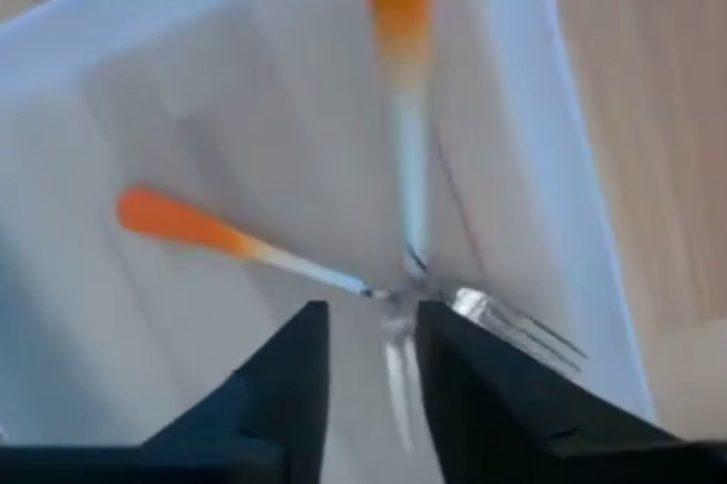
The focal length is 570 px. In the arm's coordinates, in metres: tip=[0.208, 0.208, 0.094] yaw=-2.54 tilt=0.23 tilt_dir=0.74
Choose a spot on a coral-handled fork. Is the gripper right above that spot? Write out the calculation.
Coral-handled fork: pixel (398, 132)
Spot straight below the gripper: (426, 185)
Error right in the picture: about -0.010 m
Error up in the picture: about 0.018 m
Picture right, in the arm's axes = (cos(yaw), sin(yaw)) = (cos(-2.54), sin(-2.54)) = (-0.824, -0.566)
Picture up, in the arm's axes = (-sin(yaw), cos(yaw)) = (0.566, -0.824)
Move = error right * picture right + error up * picture up = -0.010 * (-0.824, -0.566) + 0.018 * (0.566, -0.824) = (0.018, -0.009) m
New position = tip + move = (0.208, 0.208) + (0.018, -0.009) = (0.226, 0.199) m
Distance to move = sqrt(0.018^2 + (-0.009)^2) = 0.02012 m
Lined up (within 0.02 m)? 0.02012 >= 0.02, so no
